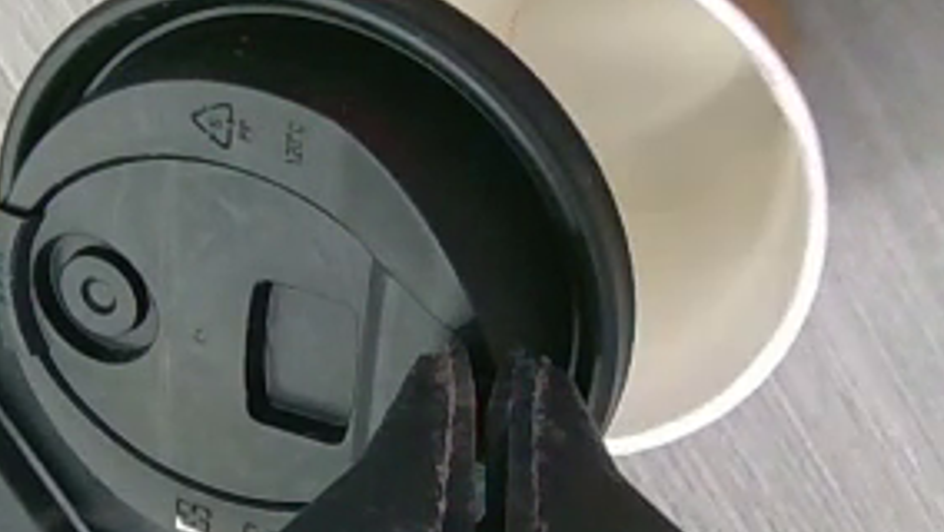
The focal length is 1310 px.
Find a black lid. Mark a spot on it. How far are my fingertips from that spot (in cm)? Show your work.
Where the fingertips would meet: pixel (502, 392), depth ≈ 14.9 cm
Black lid: pixel (280, 177), depth ≈ 15.0 cm
Forward = object depth − fingertip depth = 15.0 − 14.9 = 0.1 cm
Right of the fingertips ≈ -2.5 cm
Down from the fingertips ≈ -2.5 cm
Total distance = √(forward² + right² + down²) = √(0.1² + (-2.5)² + (-2.5)²) = 3.5 cm
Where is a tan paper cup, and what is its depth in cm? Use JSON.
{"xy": [649, 28], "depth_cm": 28.4}
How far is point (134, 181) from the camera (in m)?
0.156
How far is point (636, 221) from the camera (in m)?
0.301
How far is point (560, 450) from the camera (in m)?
0.112
